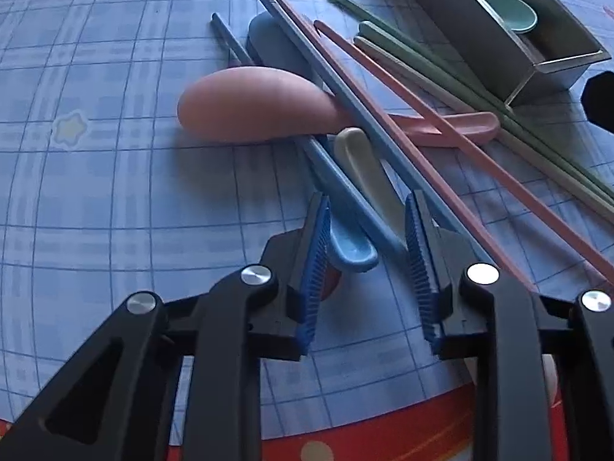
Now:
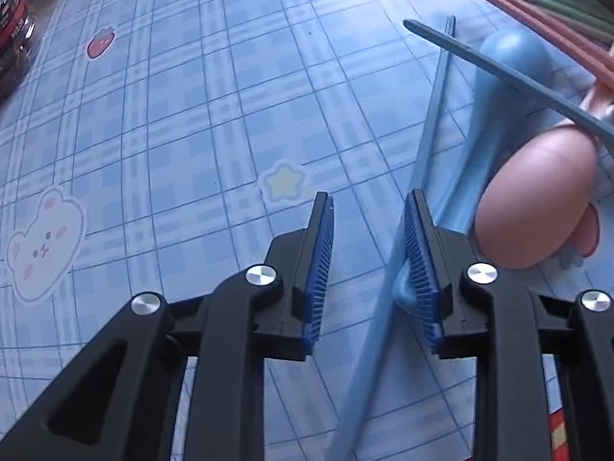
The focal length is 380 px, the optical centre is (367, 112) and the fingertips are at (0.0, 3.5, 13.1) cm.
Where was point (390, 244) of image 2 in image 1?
[123, 210]
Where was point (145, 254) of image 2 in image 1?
out of view
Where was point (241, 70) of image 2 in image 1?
[89, 26]
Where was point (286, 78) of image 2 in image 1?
[117, 43]
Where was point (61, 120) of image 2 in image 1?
out of view
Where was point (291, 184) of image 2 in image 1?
[74, 132]
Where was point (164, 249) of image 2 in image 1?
out of view
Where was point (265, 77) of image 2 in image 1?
[102, 38]
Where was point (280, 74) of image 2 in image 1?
[115, 38]
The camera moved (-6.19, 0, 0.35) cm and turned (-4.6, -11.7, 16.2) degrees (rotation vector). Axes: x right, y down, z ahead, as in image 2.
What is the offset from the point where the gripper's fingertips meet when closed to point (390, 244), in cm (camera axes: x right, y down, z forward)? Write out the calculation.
In image 1: (123, 210)
Lens distortion: too large to triangulate
Depth ≈ 13.2 cm
Right of the camera ≈ 0.8 cm
Down from the camera ≈ 4.8 cm
From the fingertips = (right, down, depth) - fingertips = (0.8, 4.8, 13.2) - (0.0, 3.5, 13.1) = (0.8, 1.3, 0.1) cm
Between the fingers? maybe
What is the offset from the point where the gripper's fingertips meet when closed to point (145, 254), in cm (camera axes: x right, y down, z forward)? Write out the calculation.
In image 1: out of view, so can't triangulate
Depth ≈ 12.9 cm
Right of the camera ≈ -9.2 cm
Down from the camera ≈ 5.9 cm
From the fingertips = (right, down, depth) - fingertips = (-9.2, 5.9, 12.9) - (0.0, 3.5, 13.1) = (-9.2, 2.4, -0.2) cm
Between the fingers? no
